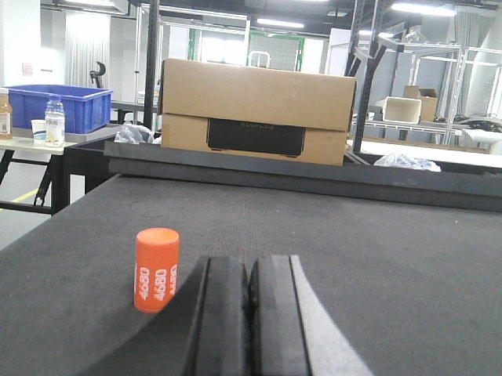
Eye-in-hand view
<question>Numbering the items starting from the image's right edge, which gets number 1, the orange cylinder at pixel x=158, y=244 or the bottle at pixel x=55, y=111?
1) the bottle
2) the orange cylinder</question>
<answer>2) the orange cylinder</answer>
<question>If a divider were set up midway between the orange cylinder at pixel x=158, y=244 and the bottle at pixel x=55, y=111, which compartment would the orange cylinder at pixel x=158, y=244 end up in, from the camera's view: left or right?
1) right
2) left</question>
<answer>1) right</answer>
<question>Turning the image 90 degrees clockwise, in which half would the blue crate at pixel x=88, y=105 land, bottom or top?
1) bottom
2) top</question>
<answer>2) top</answer>
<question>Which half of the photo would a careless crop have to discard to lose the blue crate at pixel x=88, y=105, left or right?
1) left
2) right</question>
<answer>1) left</answer>
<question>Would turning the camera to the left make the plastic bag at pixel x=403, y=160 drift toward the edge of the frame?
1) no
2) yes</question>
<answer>2) yes</answer>
